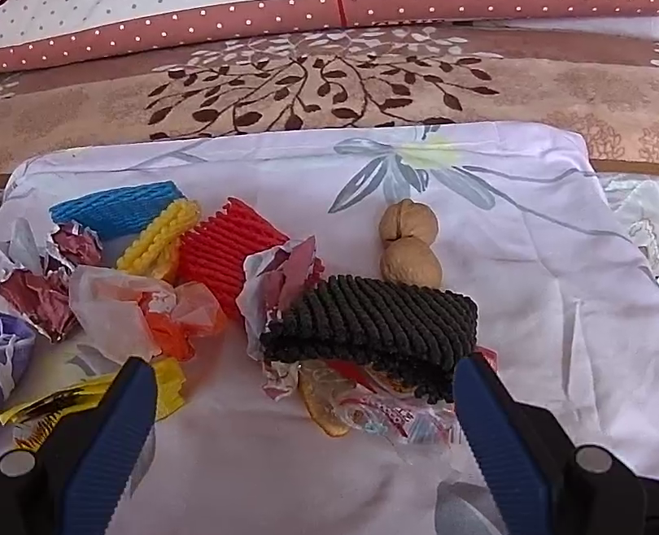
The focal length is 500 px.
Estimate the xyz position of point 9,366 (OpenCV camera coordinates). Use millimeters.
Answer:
(-179, 59, 237)

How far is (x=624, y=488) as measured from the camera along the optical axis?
2.70 inches

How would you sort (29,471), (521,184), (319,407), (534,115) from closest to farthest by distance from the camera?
1. (29,471)
2. (319,407)
3. (521,184)
4. (534,115)

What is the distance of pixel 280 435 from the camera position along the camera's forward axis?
0.22 metres

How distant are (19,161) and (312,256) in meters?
0.39

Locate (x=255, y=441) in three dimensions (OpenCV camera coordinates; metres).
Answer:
(-0.033, 0.080, 0.219)

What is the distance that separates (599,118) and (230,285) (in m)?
0.39

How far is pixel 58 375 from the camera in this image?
0.817 ft

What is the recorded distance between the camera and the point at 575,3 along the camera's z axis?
0.54 m

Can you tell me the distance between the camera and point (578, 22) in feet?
1.86

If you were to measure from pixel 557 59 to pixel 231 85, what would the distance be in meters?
0.38

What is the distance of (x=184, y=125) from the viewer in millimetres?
449

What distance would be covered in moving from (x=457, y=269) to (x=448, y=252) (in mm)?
17

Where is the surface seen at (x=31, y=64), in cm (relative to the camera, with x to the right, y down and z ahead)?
(-43.9, -29.4, 59.9)

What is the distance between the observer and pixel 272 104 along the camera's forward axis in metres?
0.46

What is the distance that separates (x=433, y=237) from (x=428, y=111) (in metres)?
0.19

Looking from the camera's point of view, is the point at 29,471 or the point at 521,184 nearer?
the point at 29,471

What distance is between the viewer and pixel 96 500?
0.08 meters

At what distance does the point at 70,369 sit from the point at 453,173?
29.2 cm

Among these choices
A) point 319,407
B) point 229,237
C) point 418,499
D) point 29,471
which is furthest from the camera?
point 229,237

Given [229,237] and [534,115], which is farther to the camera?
[534,115]

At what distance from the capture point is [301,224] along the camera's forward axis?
1.115 feet

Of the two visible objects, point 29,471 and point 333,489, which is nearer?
point 29,471
